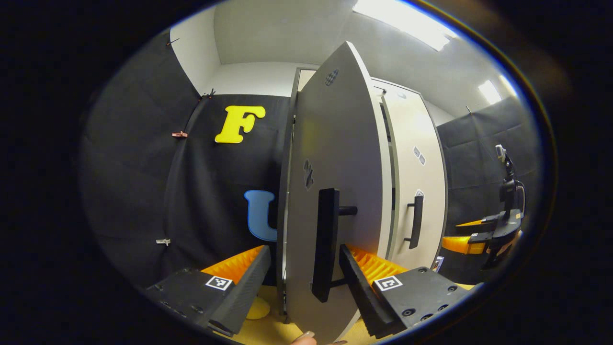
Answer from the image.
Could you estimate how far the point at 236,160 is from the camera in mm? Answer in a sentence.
The camera is separated from the point at 236,160 by 750 mm.

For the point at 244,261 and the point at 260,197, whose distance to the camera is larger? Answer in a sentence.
Given the point at 244,261 and the point at 260,197, the farther one from the lens is the point at 260,197.

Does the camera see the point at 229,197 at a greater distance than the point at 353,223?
Yes.

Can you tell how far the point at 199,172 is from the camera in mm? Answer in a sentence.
In this image, the depth of the point at 199,172 is roughly 688 mm.

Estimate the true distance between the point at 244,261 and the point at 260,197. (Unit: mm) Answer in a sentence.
The point at 244,261 and the point at 260,197 are 670 mm apart.

